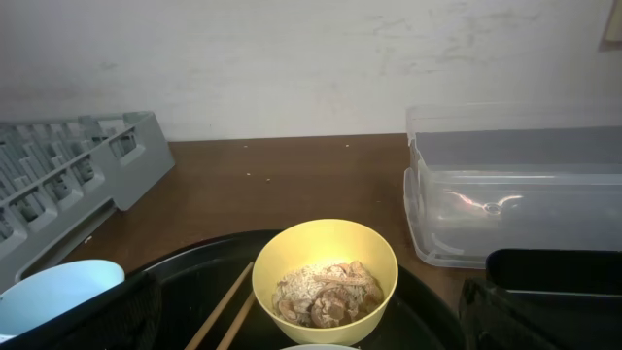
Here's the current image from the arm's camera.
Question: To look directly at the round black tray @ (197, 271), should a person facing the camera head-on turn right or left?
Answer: Right.

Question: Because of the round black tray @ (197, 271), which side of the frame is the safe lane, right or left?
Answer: Right.

